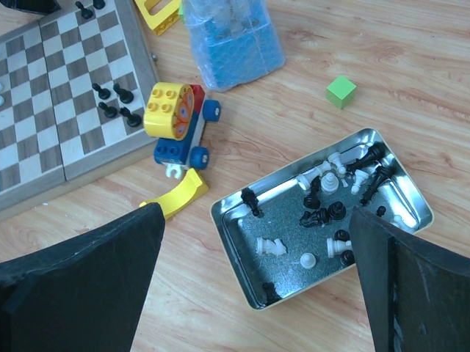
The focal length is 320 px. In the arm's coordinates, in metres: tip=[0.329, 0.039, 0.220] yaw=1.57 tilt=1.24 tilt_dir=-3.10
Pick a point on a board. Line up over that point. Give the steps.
Board: pixel (42, 142)
Going straight down, the gripper lands at: (286, 256)
Error right in the picture ≈ -0.312 m
Error up in the picture ≈ 0.146 m
Picture right, in the arm's axes = (cos(yaw), sin(yaw)) = (cos(1.57), sin(1.57)) = (0.001, 1.000)
Picture up, in the arm's axes = (-sin(yaw), cos(yaw)) = (-1.000, 0.001)
Move = error right × picture right + error up × picture up = -0.312 × (0.001, 1.000) + 0.146 × (-1.000, 0.001) = (-0.146, -0.312) m
Target = tip + move = (0.329, 0.039) + (-0.146, -0.312) = (0.183, -0.273) m
Distance to move = √((-0.146)² + (-0.312)²) = 0.344 m
Lined up already (within 0.02 m)? 0.344 ≥ 0.02, so no
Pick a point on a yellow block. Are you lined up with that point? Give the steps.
Yellow block: pixel (189, 190)
Going straight down, the gripper lands at: (286, 256)
Error right in the picture ≈ -0.109 m
Error up in the picture ≈ 0.074 m
Picture right, in the arm's axes = (cos(yaw), sin(yaw)) = (cos(1.57), sin(1.57)) = (0.001, 1.000)
Picture up, in the arm's axes = (-sin(yaw), cos(yaw)) = (-1.000, 0.001)
Move = error right × picture right + error up × picture up = -0.109 × (0.001, 1.000) + 0.074 × (-1.000, 0.001) = (-0.074, -0.109) m
Target = tip + move = (0.329, 0.039) + (-0.074, -0.109) = (0.255, -0.070) m
Distance to move = √((-0.074)² + (-0.109)²) = 0.132 m
Lined up (within 0.02 m)? 0.132 ≥ 0.02, so no
